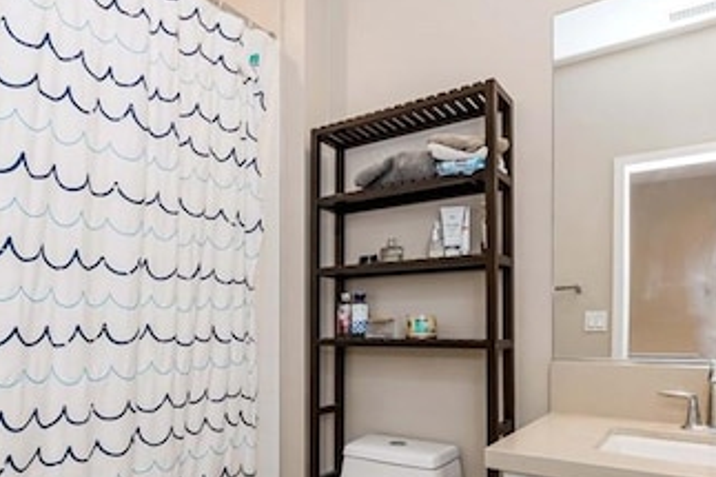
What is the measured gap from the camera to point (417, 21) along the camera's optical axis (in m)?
2.06

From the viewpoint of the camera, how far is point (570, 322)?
5.26ft

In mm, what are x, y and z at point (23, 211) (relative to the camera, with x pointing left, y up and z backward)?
(824, 53, -1335)

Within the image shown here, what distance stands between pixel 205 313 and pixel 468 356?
0.89 meters

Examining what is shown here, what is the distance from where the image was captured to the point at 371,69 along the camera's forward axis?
216 cm

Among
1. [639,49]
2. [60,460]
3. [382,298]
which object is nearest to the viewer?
[60,460]

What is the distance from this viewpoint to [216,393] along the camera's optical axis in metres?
1.79

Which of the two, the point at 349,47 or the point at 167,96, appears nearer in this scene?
the point at 167,96

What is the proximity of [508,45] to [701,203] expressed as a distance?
0.77 meters

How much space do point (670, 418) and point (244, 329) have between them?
1.36 meters

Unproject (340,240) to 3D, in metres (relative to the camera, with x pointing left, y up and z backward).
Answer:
(0.07, -0.03, -2.07)

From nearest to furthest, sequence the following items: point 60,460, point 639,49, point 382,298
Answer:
1. point 60,460
2. point 639,49
3. point 382,298

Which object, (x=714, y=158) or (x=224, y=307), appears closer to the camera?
(x=714, y=158)

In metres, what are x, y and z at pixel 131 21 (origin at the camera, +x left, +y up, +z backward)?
(0.66, 0.61, -1.66)

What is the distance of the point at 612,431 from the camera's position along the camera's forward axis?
131 cm

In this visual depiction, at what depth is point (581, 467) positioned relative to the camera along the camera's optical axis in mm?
979

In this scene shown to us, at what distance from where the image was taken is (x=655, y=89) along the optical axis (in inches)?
63.9

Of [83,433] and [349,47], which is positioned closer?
[83,433]

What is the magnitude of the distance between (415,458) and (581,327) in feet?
2.06

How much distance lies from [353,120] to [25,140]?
3.24ft

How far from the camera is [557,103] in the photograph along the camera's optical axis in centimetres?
174

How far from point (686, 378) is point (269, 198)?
1.47 metres

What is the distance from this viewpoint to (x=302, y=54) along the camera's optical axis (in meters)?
2.12
